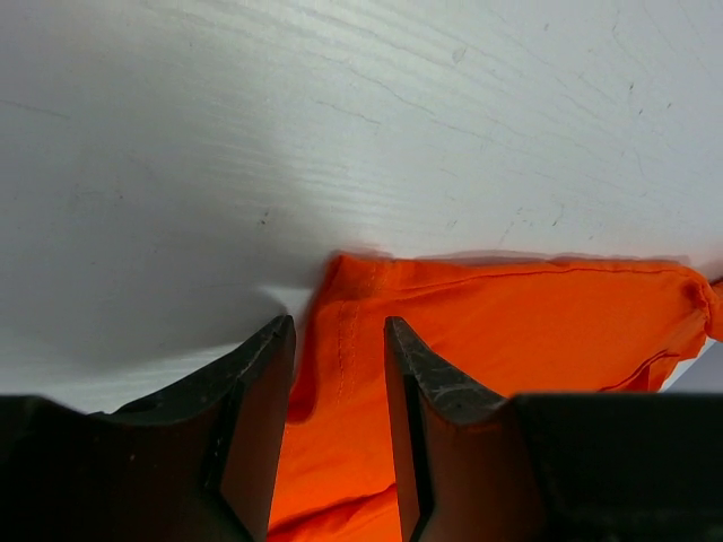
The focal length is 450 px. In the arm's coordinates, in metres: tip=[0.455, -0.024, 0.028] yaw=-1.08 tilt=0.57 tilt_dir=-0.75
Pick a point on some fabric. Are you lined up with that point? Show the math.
Fabric: at (583, 326)
Spot straight below the gripper: (326, 311)
Offset right in the picture ≈ 0.194 m
Offset up in the picture ≈ -0.117 m
Picture right, in the arm's axes = (cos(yaw), sin(yaw)) = (cos(-1.08), sin(-1.08)) = (0.471, -0.882)
Picture up, in the arm's axes = (-sin(yaw), cos(yaw)) = (0.882, 0.471)
Move = offset right · picture right + offset up · picture up = 0.194 · (0.471, -0.882) + (-0.117) · (0.882, 0.471) = (-0.012, -0.226) m
New position = tip + move = (0.455, -0.024) + (-0.012, -0.226) = (0.443, -0.250) m
Length of the move = √((-0.012)² + (-0.226)²) = 0.226 m
Lined up (within 0.02 m)? 0.226 ≥ 0.02, so no
